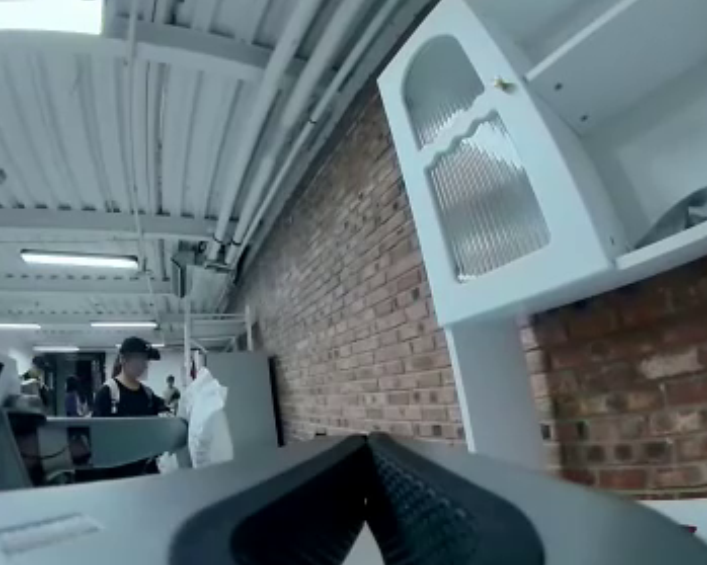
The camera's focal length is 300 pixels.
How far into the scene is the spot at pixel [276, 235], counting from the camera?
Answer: About 2.4 m
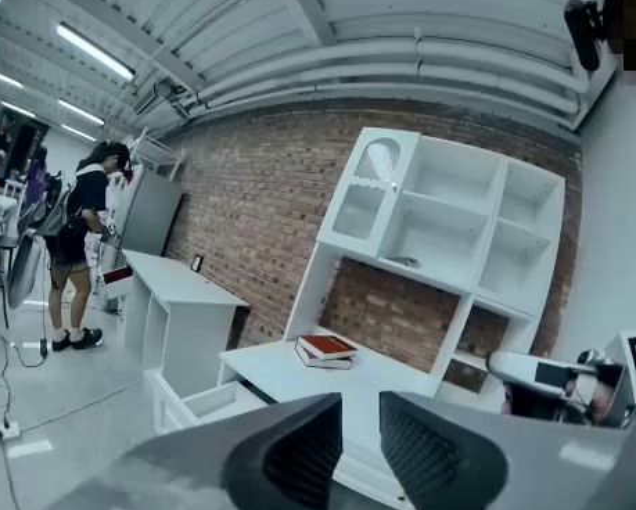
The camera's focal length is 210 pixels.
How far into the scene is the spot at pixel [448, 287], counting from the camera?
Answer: About 0.7 m
